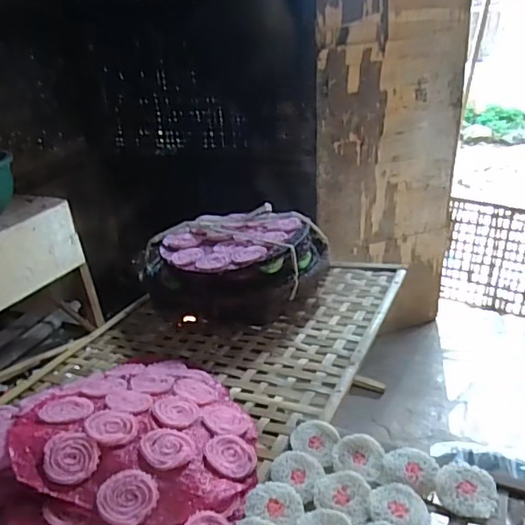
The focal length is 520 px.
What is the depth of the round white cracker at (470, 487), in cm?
69.9
